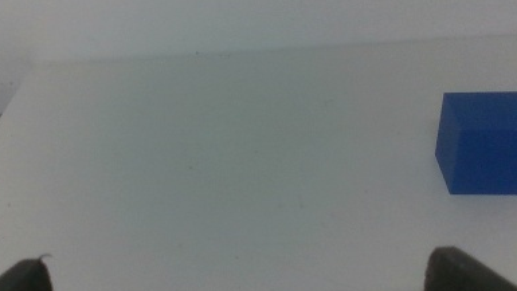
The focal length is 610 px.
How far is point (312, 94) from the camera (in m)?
0.54
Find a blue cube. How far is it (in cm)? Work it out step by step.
Location: (488, 142)
Opposite edges: (490, 93), (490, 195)
Size in the image = 195 - 93 = 102 px
True size ~ 6.9 cm
Distance = focal length * true size / size in the image = 610 * 6.9 / 102 = 41.3 cm
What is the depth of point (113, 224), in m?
0.41
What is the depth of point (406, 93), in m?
0.53
